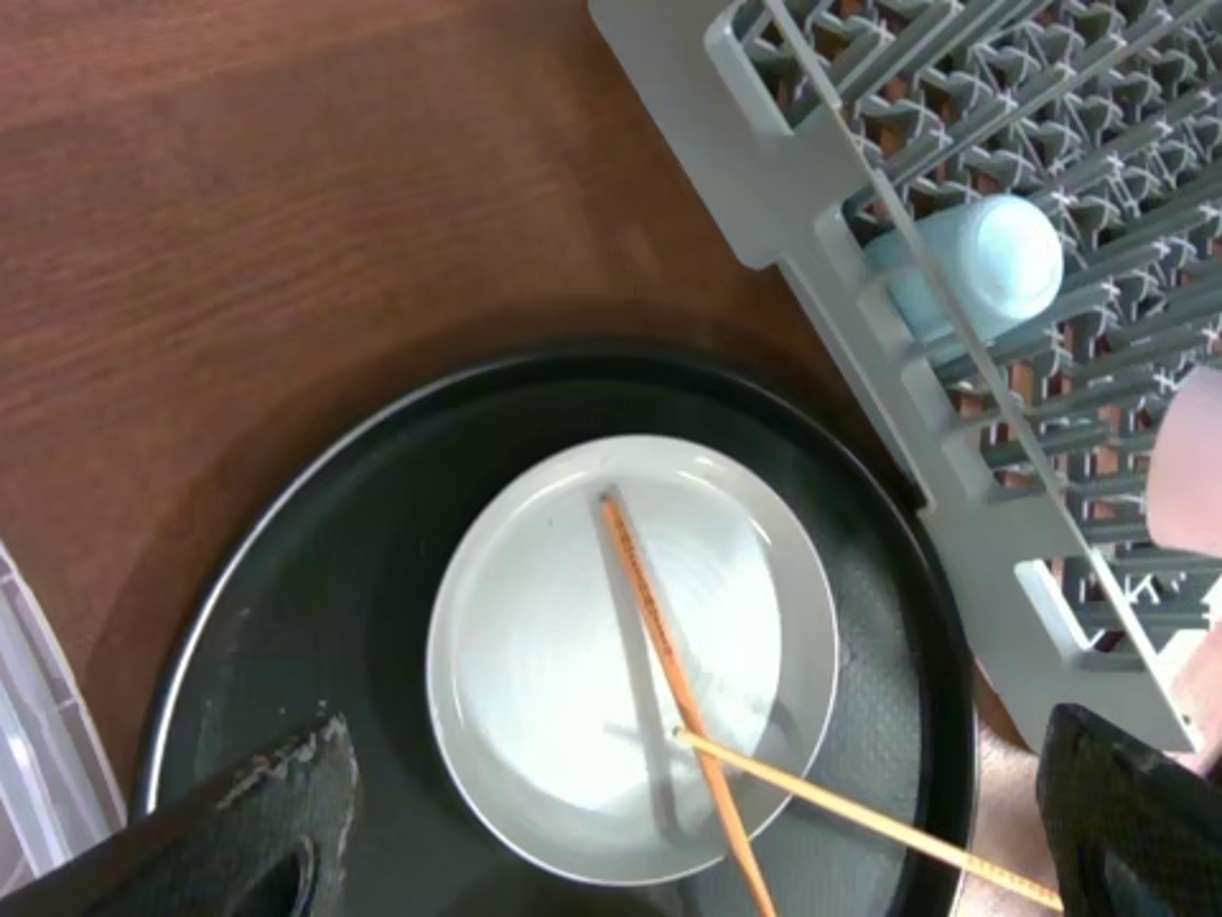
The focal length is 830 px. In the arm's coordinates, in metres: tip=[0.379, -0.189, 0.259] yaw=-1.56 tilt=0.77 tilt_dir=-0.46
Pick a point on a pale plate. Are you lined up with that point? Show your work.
Pale plate: pixel (581, 785)
Where the gripper would land if it went straight down: (439, 668)
Error right in the image: about 0.063 m
Error up in the image: about -0.050 m
Image right, in the arm's axes = (cos(yaw), sin(yaw)) = (cos(-1.56), sin(-1.56)) = (0.011, -1.000)
Image up, in the arm's axes = (-sin(yaw), cos(yaw)) = (1.000, 0.011)
Move = error right * image right + error up * image up = 0.063 * (0.011, -1.000) + (-0.050) * (1.000, 0.011) = (-0.049, -0.064) m
New position = tip + move = (0.379, -0.189) + (-0.049, -0.064) = (0.330, -0.253) m
Distance to move = sqrt((-0.049)^2 + (-0.064)^2) = 0.081 m
Lined up (within 0.02 m)? 0.081 >= 0.02, so no
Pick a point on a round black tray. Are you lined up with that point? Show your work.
Round black tray: pixel (304, 640)
Where the gripper would land if it went straight down: (439, 668)
Error right in the image: about -0.050 m
Error up in the image: about 0.010 m
Image right, in the arm's axes = (cos(yaw), sin(yaw)) = (cos(-1.56), sin(-1.56)) = (0.011, -1.000)
Image up, in the arm's axes = (-sin(yaw), cos(yaw)) = (1.000, 0.011)
Move = error right * image right + error up * image up = -0.050 * (0.011, -1.000) + 0.010 * (1.000, 0.011) = (0.009, 0.050) m
New position = tip + move = (0.379, -0.189) + (0.009, 0.050) = (0.388, -0.139) m
Distance to move = sqrt(0.009^2 + 0.050^2) = 0.051 m
Lined up (within 0.02 m)? 0.051 >= 0.02, so no
